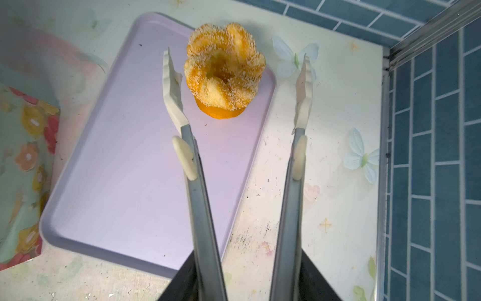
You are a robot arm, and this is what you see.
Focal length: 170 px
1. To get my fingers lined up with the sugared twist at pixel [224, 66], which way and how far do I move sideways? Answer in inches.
1.1 inches left
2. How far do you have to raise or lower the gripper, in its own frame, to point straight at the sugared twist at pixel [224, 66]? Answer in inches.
3.5 inches up
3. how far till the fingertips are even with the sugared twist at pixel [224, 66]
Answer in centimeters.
22.7 centimeters
